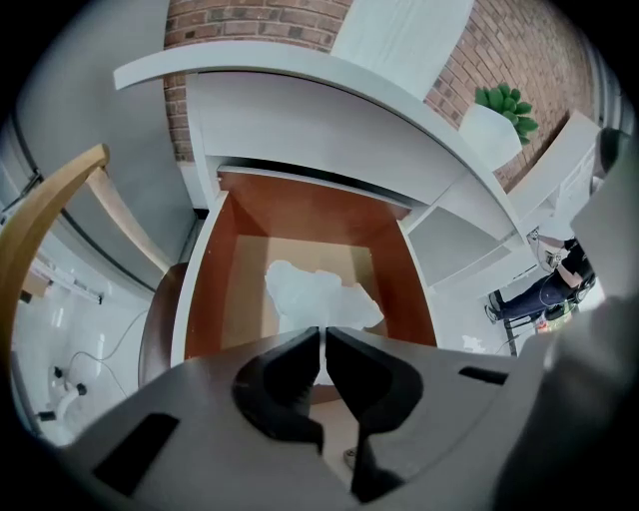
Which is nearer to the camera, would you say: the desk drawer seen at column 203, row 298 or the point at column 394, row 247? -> The desk drawer seen at column 203, row 298
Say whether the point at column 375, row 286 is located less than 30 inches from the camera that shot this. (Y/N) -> Y
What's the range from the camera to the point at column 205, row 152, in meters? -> 0.112 meters
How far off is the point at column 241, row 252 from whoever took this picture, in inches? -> 9.8 inches
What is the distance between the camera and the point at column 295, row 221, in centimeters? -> 24.5 centimeters
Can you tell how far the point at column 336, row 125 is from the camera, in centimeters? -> 11.0 centimeters
